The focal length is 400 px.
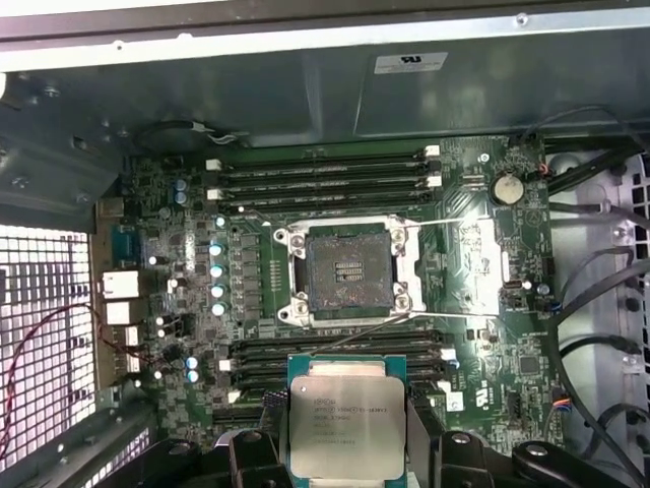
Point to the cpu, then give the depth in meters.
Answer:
(345, 412), 0.150 meters

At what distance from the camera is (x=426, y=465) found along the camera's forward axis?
0.117 m

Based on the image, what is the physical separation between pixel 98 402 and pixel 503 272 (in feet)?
0.846

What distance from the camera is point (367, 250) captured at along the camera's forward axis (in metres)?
0.281

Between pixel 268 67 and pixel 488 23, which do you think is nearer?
pixel 488 23

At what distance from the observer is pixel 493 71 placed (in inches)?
7.34

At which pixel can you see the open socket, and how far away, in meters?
[345, 266], 0.281 meters

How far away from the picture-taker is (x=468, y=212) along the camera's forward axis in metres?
0.283

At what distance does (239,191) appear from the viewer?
283 mm

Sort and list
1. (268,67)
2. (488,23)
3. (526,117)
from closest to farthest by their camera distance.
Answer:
(488,23) < (268,67) < (526,117)

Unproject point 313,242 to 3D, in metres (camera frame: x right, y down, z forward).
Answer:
(-0.007, -0.004, 0.282)

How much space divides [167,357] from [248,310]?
0.209ft

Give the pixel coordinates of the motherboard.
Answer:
[477, 255]

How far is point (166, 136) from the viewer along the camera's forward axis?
0.248m

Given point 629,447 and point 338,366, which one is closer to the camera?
point 338,366

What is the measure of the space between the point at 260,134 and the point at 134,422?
0.676ft

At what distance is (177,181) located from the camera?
0.282 meters

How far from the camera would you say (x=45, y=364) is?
0.739ft

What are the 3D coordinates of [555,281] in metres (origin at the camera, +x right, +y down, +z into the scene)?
(0.170, 0.024, 0.293)

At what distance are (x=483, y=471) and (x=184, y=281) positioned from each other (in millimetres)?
236
